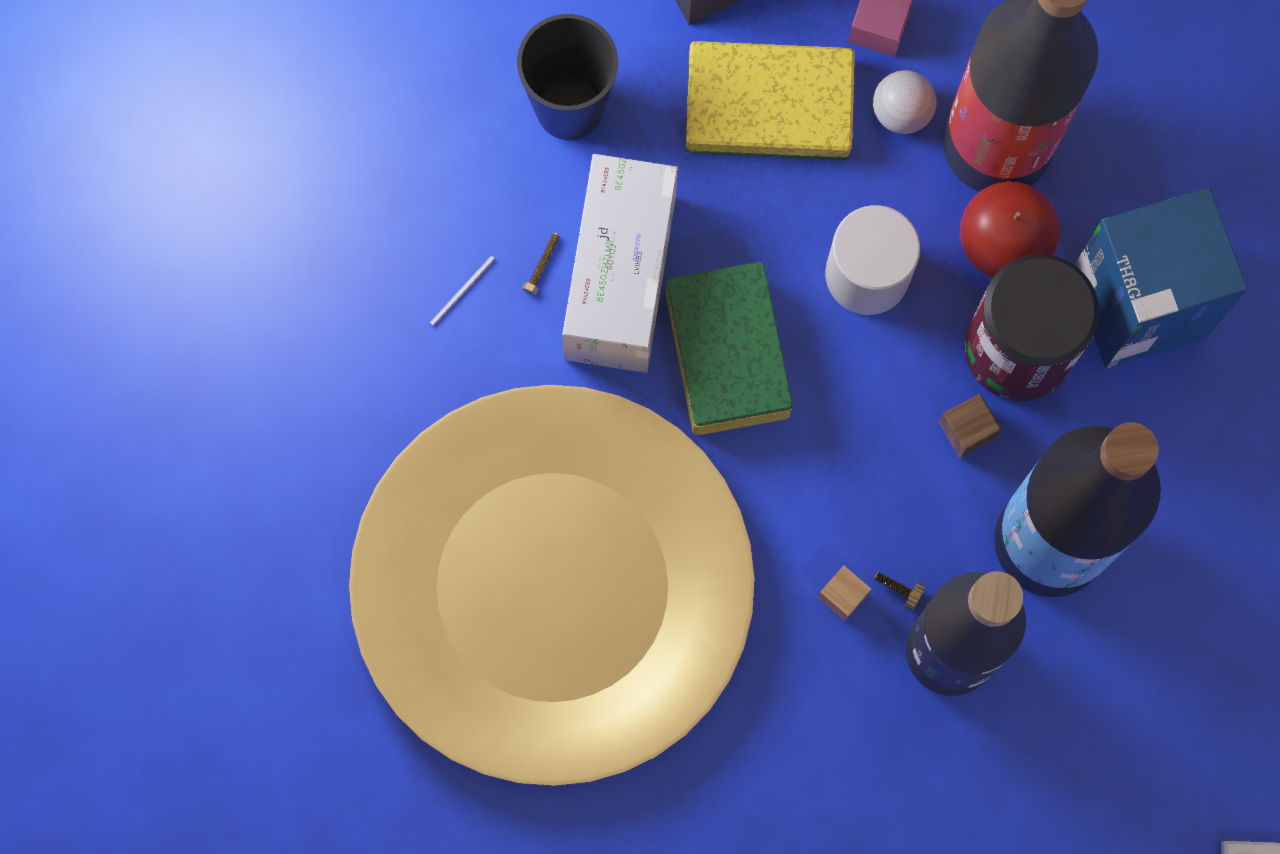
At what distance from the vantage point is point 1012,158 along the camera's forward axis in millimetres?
1870

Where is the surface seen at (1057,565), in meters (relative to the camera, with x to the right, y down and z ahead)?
(0.261, 0.087, 1.785)

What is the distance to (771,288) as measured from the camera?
6.354 feet

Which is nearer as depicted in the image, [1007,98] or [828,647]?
[1007,98]

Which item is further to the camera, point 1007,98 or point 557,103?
point 557,103

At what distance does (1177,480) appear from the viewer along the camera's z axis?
1911mm

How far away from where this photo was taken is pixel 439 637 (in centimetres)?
187.8

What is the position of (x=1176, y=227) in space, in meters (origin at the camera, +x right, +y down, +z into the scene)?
(0.341, -0.127, 1.816)

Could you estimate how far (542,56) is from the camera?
1.92 m

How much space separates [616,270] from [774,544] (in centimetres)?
21.1

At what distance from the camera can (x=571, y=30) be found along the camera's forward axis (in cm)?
189.4

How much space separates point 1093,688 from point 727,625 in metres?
0.24

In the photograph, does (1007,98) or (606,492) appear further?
(606,492)

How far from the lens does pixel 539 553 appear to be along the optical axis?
1892mm

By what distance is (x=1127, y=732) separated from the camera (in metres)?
1.88

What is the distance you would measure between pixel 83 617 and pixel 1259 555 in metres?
0.78

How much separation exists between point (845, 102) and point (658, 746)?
0.46 metres
